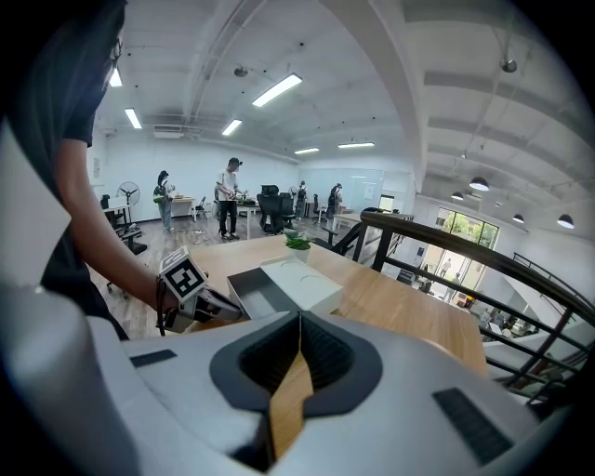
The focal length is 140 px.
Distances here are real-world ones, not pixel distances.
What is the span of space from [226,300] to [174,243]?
318.3 centimetres

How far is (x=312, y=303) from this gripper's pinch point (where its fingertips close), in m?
0.229

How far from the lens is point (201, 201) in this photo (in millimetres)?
4280

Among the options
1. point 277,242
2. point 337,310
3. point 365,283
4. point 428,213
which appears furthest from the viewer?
point 428,213

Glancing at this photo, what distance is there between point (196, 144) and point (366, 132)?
19.516ft

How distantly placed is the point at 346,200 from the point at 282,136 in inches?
151.89

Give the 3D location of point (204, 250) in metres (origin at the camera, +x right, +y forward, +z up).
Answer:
(-0.495, 0.652, -0.055)

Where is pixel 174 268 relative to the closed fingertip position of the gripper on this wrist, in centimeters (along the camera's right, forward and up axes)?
(-20.8, 8.5, 0.5)

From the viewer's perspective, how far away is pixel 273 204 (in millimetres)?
2349

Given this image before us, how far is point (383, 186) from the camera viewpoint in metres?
4.549

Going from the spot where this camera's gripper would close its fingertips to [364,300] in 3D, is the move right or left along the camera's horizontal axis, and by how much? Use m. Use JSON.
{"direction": "right", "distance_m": 0.233}

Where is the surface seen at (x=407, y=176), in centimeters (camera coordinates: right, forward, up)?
(380.9, 400.9, 226.2)

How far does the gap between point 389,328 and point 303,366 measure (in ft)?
0.878

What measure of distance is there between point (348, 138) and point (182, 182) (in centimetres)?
618.3

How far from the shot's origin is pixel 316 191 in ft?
19.503

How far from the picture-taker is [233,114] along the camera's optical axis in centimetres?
342.9

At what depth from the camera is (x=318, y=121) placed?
3962 millimetres

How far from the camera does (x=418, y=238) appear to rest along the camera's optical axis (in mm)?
609

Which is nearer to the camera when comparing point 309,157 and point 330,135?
point 330,135

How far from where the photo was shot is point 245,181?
16.549 ft

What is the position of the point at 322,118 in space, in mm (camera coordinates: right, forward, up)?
(734, 3768, 4018)

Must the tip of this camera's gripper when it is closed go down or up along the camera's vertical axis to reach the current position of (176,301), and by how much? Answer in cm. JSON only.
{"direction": "down", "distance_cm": 5.8}

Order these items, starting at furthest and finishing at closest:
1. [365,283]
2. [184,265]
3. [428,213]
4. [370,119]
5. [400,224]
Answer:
[428,213] > [370,119] > [400,224] > [365,283] > [184,265]

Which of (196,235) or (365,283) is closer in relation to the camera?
(365,283)

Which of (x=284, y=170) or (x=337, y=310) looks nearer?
(x=337, y=310)

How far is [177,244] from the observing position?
2.336 metres

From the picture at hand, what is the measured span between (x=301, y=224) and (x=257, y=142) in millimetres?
3752
